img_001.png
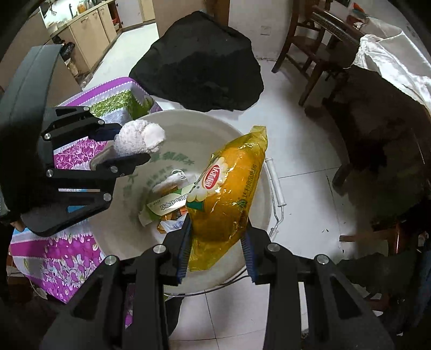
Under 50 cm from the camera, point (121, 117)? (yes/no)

Yes

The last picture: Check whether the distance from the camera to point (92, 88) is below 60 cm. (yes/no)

Yes

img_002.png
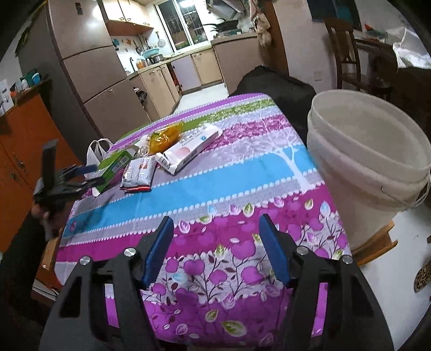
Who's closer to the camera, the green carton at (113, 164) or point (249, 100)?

The green carton at (113, 164)

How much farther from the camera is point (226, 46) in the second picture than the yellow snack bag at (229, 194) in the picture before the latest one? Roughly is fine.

109 cm

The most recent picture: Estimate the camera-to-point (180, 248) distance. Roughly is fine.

About 19 cm

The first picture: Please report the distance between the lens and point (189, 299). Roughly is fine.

About 60 cm

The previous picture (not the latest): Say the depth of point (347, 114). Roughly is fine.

About 75 cm

